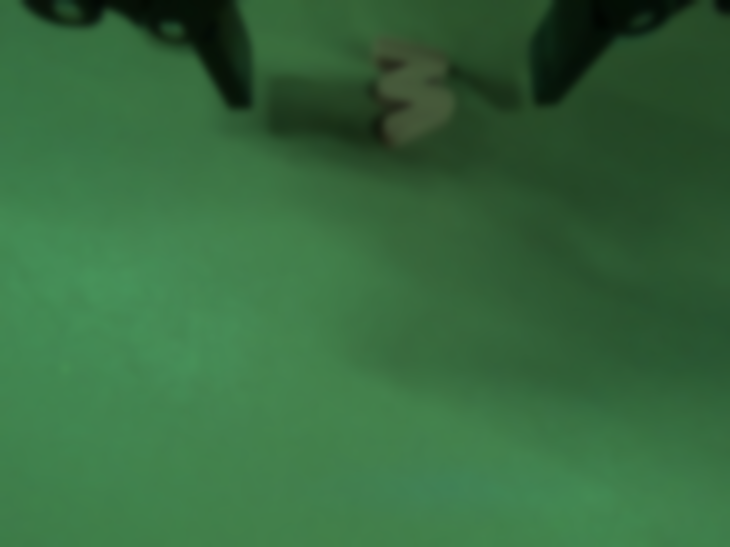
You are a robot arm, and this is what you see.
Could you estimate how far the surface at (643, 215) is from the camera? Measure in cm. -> Approximately 15.4 cm
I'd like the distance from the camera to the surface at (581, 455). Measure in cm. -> Approximately 14.3 cm
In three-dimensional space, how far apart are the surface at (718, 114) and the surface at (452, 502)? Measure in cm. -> Approximately 15.4 cm
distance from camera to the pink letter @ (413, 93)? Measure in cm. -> Approximately 15.0 cm
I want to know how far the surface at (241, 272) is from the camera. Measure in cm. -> Approximately 15.0 cm
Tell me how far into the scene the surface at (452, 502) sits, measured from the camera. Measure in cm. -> Approximately 14.1 cm
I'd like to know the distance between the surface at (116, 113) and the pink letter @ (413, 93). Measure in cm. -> Approximately 9.9 cm
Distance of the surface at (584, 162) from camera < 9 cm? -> No
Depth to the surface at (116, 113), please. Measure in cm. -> Approximately 15.7 cm
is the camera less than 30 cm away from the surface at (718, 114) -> Yes
